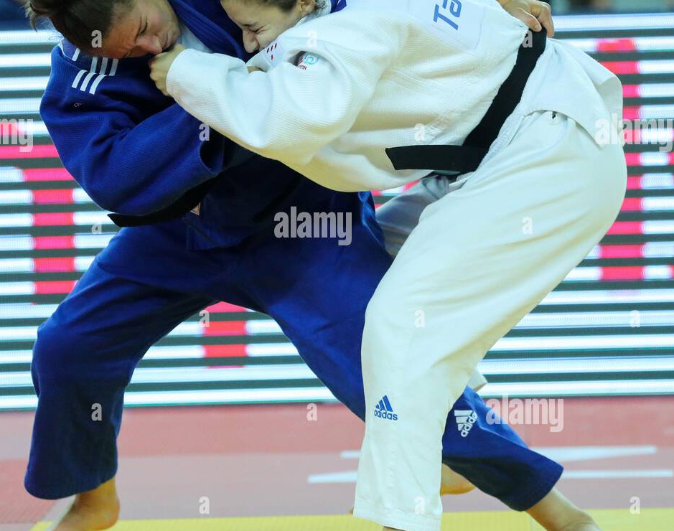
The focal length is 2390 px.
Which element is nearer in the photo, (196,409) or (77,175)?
(77,175)

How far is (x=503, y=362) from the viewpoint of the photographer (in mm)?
8726

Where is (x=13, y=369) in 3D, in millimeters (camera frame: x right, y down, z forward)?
(-1198, 385, 8857)

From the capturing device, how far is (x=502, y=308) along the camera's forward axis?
16.4ft

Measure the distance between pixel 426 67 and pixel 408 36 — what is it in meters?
0.12

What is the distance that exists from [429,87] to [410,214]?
80cm

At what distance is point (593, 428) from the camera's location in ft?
26.5

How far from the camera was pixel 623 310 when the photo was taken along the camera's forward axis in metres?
8.76

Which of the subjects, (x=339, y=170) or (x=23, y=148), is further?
(x=23, y=148)

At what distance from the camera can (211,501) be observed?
6944 mm

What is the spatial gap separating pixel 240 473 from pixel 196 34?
260cm

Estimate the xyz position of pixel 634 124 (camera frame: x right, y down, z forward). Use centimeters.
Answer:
(109, -52, 878)

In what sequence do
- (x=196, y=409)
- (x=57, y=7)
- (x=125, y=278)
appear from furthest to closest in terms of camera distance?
1. (x=196, y=409)
2. (x=125, y=278)
3. (x=57, y=7)

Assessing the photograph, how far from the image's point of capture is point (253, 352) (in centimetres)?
884

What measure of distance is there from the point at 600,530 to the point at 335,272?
0.86m

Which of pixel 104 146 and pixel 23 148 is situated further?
pixel 23 148

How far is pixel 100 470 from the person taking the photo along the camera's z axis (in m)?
5.91

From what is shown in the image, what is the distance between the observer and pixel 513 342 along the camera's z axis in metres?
8.75

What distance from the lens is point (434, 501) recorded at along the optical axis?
15.9 ft

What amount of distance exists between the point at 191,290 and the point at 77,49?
788mm

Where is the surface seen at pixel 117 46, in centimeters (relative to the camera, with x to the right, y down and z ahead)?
(-45, -45, 487)

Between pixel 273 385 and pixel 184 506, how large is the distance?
1.98 metres

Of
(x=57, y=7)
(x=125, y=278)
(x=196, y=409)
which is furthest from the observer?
(x=196, y=409)
